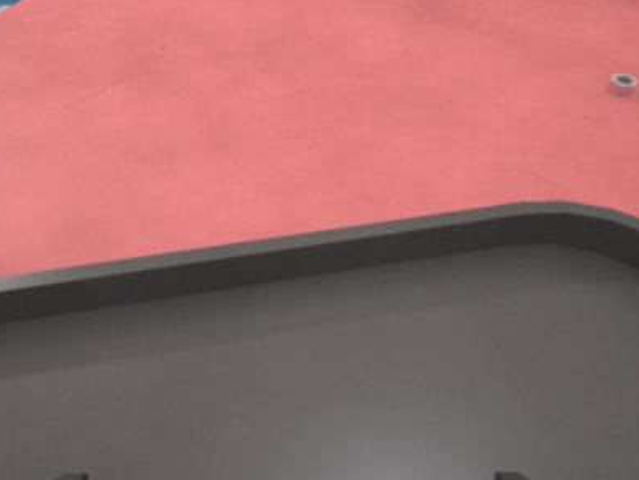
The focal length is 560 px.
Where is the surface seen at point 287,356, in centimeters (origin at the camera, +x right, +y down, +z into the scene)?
(-0.9, 3.1, 14.5)

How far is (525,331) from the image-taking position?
0.503 feet

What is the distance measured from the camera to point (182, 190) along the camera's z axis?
0.644ft

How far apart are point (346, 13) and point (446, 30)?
0.168ft

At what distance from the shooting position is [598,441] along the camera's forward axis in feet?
0.431

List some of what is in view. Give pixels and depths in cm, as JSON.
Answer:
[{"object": "nut", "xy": [621, 86], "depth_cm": 24.0}]

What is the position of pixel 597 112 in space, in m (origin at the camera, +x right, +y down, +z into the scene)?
(0.112, -0.051, 0.236)

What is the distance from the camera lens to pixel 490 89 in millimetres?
247

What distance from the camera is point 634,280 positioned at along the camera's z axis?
16.8 cm

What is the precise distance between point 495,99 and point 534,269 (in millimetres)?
99

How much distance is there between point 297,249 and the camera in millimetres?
156

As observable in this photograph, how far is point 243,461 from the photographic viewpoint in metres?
0.125

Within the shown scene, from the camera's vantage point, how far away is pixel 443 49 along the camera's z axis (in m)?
0.271
